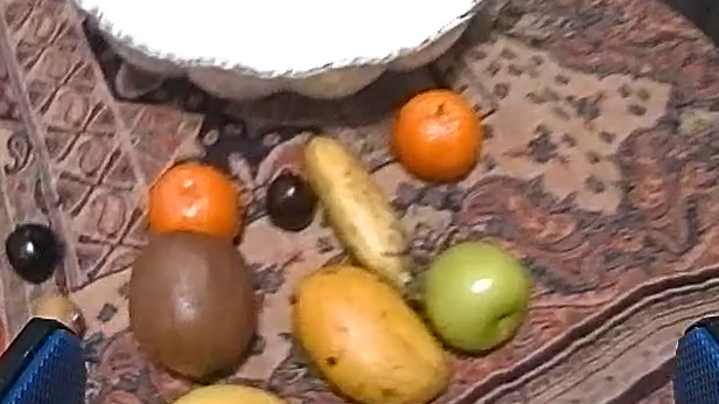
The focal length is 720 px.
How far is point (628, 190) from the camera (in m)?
0.39
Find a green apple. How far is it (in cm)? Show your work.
Location: (476, 295)
Edges: (431, 328), (521, 262)
Size in pixels = sqrt((521 - 431)^2 + (328 - 262)^2) = 112 px
True size: about 4.9 cm
Depth = focal length * true size / size in pixels = 720 * 4.9 / 112 = 31.5 cm
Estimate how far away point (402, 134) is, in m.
0.38
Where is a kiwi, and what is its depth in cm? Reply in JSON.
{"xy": [190, 300], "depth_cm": 28.6}
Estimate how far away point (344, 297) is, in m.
0.30
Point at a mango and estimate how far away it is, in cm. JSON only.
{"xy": [368, 338], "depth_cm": 29.2}
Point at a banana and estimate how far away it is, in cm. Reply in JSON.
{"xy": [355, 208], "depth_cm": 34.5}
